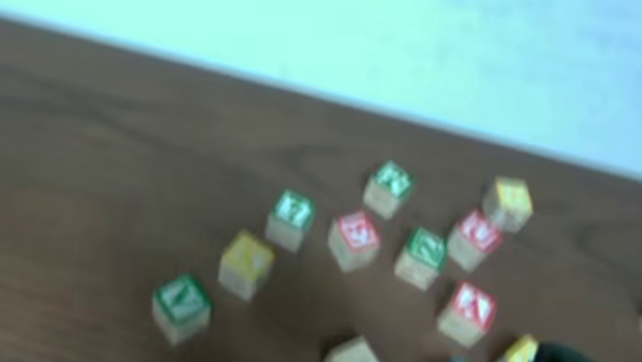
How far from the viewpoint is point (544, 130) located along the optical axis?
59.6 centimetres

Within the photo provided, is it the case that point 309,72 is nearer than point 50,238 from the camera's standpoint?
No

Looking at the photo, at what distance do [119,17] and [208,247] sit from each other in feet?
0.916

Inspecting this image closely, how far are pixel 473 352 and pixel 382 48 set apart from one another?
0.289m

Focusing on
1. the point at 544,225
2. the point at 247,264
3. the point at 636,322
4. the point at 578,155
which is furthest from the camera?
the point at 578,155

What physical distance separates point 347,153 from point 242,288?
0.626ft

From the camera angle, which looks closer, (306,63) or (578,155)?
(306,63)

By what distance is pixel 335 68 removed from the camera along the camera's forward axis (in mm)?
573

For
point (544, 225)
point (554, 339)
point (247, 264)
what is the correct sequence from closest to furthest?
point (247, 264) < point (554, 339) < point (544, 225)

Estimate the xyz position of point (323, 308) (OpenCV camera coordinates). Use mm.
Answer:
(1, 100, 435)

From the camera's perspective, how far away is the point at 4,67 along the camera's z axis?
52.3cm

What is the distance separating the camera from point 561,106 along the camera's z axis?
57.3cm

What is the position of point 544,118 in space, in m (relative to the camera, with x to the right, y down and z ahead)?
(0.224, -0.064, 0.585)

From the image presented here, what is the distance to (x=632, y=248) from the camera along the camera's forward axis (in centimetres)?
55.4

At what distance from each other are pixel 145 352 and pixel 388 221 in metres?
0.239

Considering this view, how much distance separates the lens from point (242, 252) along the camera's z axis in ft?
1.362

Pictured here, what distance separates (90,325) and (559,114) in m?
0.480

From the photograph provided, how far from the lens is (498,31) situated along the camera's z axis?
522mm

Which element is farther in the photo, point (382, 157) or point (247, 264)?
point (382, 157)

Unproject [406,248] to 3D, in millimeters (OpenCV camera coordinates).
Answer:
(67, 55, 454)

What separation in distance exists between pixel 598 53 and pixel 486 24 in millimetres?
104

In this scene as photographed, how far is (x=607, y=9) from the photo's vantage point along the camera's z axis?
495 mm

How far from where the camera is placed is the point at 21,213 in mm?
424
